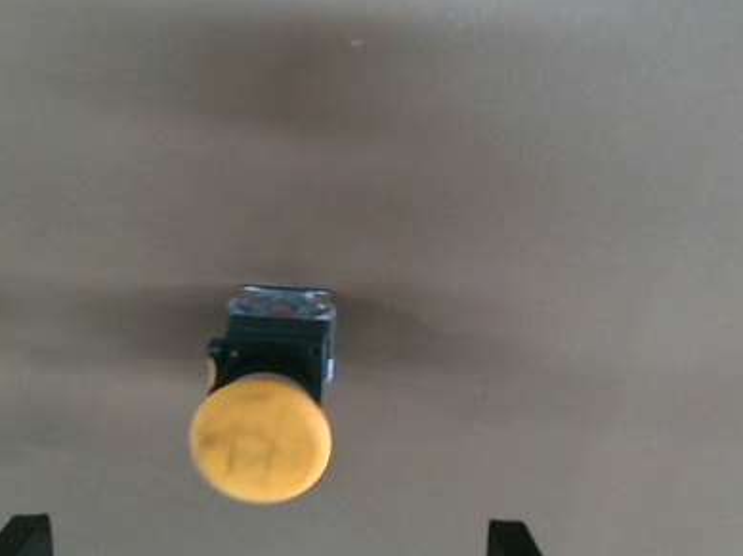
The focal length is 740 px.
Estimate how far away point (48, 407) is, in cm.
28.4
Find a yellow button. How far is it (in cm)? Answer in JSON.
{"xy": [258, 434], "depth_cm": 19.6}
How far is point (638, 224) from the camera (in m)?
0.254
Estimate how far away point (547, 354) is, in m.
0.273
